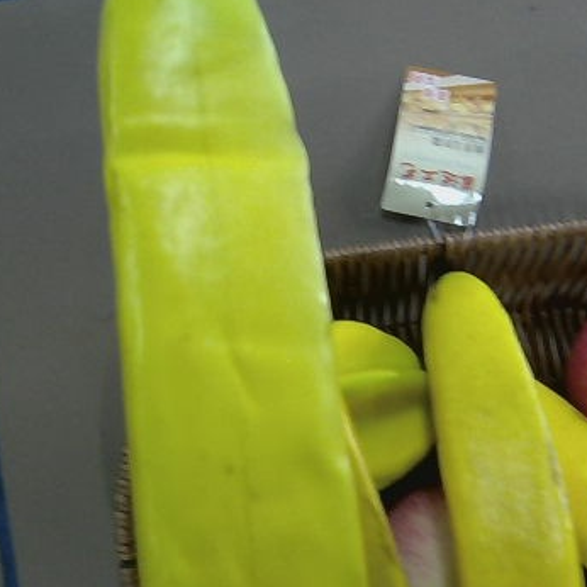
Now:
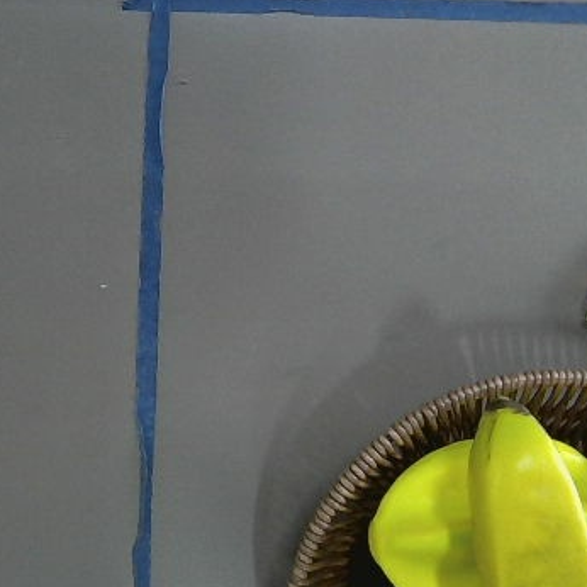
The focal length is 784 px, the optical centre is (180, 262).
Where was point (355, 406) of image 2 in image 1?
hidden
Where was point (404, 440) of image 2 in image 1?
hidden
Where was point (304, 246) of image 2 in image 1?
[99, 196]
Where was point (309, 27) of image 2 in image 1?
out of view
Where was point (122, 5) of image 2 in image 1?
out of view
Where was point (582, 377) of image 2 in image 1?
[355, 252]
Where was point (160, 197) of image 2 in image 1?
out of view
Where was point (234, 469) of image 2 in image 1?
[74, 421]
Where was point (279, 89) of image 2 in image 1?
[48, 58]
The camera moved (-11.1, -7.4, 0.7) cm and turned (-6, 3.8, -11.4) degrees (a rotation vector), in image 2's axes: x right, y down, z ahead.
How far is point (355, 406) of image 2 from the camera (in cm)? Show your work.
Match in image 1: hidden, so can't triangulate
Estimated depth: about 36.6 cm
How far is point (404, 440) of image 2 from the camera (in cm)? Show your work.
Match in image 1: hidden, so can't triangulate
Estimated depth: about 32.5 cm
